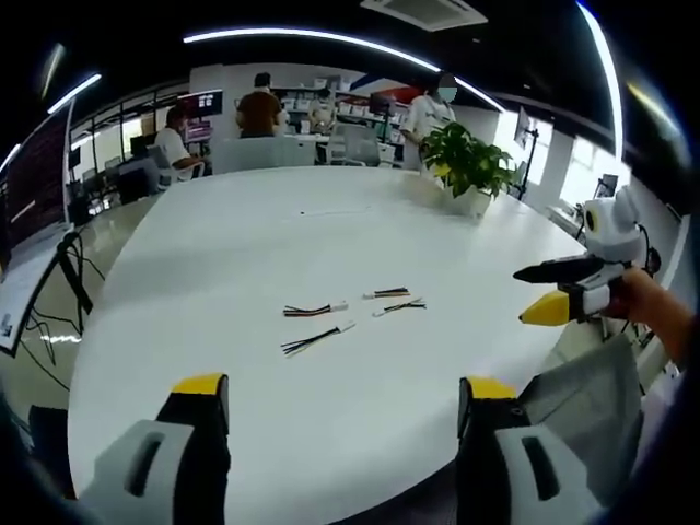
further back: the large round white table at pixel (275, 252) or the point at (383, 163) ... point at (383, 163)
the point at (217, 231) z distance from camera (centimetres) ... 47.0
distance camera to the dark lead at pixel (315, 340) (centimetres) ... 28.1
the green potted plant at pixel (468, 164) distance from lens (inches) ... 24.9
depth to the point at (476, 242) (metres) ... 0.589
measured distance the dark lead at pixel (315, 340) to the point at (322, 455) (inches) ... 5.7
